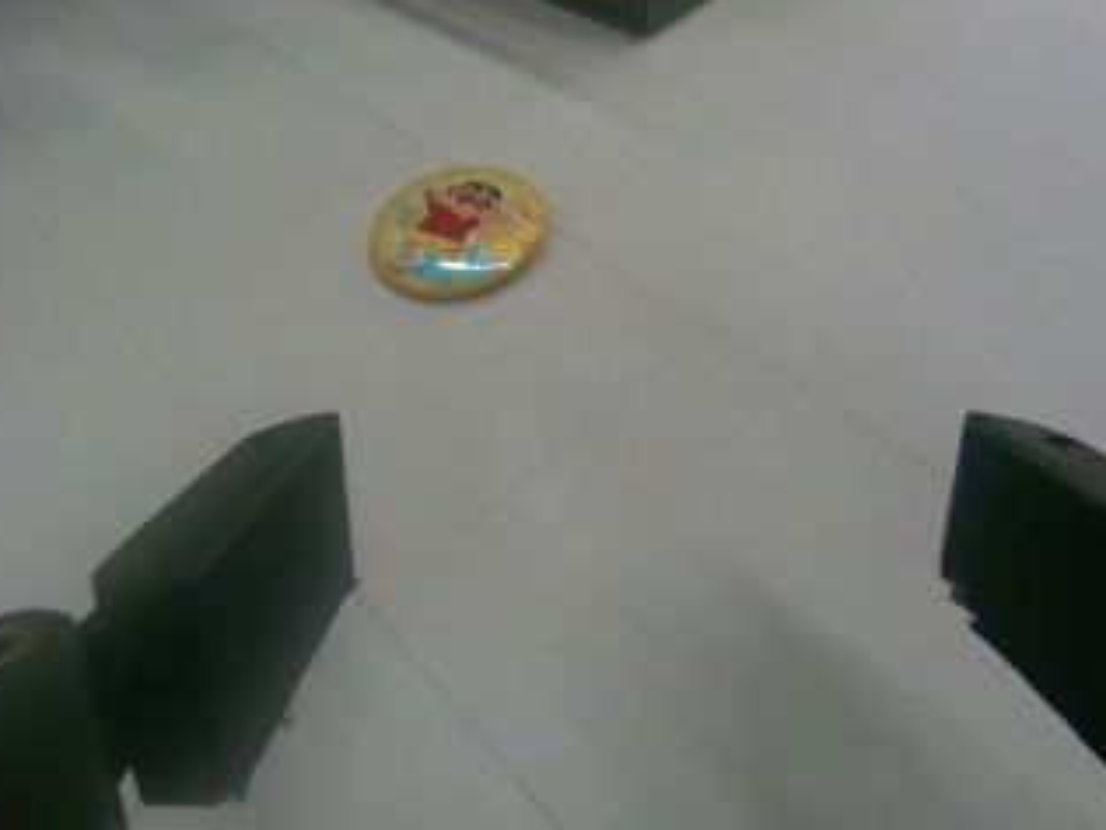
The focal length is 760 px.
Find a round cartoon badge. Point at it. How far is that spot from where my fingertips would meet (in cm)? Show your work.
Where the fingertips would meet: at (636, 453), depth ≈ 11.2 cm
Round cartoon badge: at (460, 225), depth ≈ 18.4 cm
Ahead = object depth - fingertip depth = 18.4 - 11.2 = 7.2 cm
Right of the fingertips ≈ -3.7 cm
Down from the fingertips ≈ -5.1 cm
Straight-line distance = √(ahead² + right² + down²) = √(7.2² + (-3.7)² + (-5.1)²) = 9.6 cm
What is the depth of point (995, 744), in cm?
11.8
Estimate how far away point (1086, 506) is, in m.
0.074
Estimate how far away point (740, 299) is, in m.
0.175
